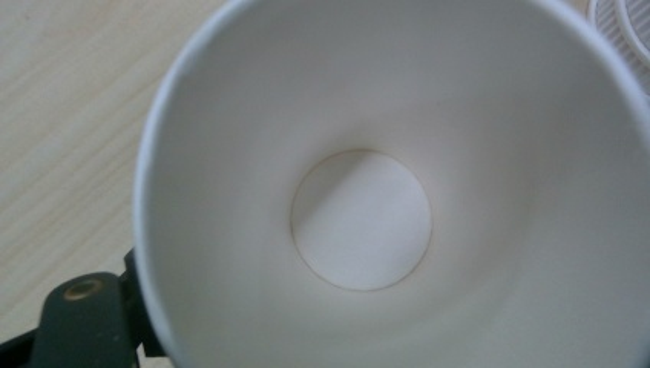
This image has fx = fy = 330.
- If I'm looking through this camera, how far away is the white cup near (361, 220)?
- ~13.8 cm
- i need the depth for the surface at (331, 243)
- ~12.3 cm
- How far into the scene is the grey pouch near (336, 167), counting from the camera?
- Not in view
